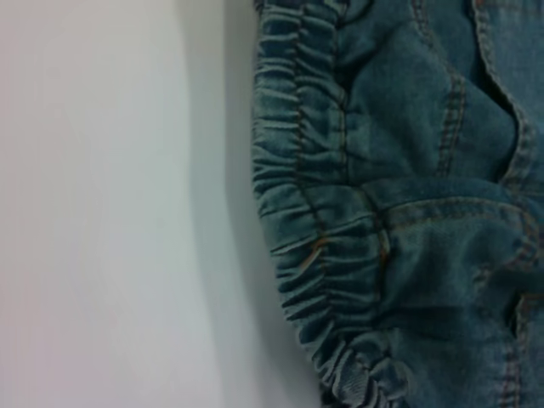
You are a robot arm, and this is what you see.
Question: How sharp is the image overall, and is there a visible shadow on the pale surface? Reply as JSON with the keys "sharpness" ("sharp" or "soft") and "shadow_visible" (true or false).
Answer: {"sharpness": "soft", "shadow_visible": true}

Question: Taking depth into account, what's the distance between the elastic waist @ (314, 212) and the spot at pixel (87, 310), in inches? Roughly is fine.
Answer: 3 inches

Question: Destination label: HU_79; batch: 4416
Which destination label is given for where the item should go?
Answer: HU_79

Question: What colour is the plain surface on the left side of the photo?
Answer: White or pale grey

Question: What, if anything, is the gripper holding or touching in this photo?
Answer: No gripper can be seen in the photo, so nothing is visibly being held or touched by one.

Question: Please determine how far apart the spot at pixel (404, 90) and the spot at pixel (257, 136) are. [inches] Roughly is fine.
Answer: 3 inches

